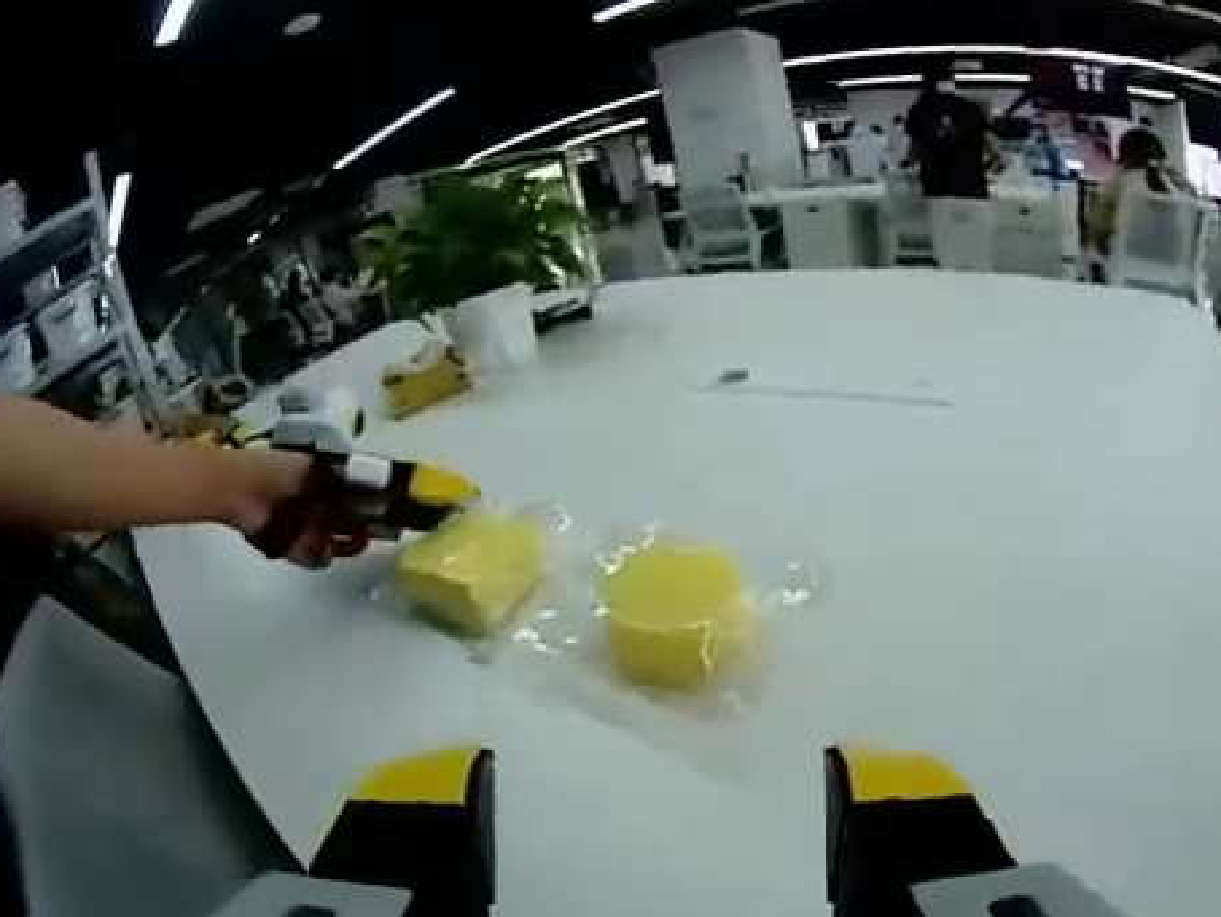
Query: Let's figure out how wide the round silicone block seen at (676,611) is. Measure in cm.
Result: 7 centimeters.
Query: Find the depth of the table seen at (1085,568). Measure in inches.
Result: 11 inches.
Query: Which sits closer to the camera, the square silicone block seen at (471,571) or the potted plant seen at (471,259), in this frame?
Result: The square silicone block.
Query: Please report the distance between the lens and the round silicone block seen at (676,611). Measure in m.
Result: 0.28 meters.
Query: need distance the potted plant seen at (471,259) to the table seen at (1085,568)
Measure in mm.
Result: 824 millimeters.
